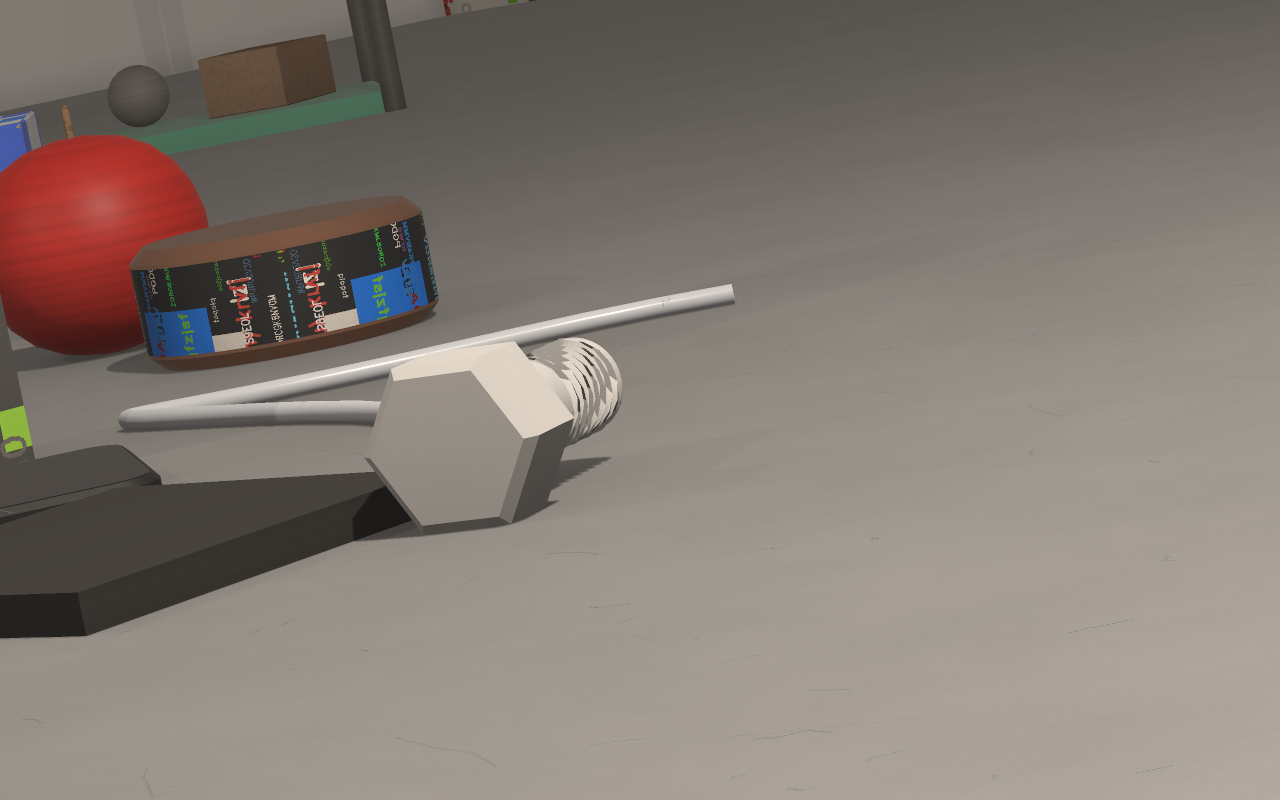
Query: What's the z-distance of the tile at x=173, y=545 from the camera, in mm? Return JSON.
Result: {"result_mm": 697}
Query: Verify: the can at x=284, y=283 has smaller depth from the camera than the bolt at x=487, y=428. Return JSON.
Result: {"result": false}
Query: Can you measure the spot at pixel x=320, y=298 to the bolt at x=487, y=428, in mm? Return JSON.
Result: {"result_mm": 377}
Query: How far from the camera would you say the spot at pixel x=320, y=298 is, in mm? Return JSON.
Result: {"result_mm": 1065}
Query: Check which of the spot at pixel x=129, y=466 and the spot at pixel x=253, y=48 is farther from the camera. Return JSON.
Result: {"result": "spot at pixel x=253, y=48"}
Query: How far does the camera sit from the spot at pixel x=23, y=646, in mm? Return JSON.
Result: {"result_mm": 666}
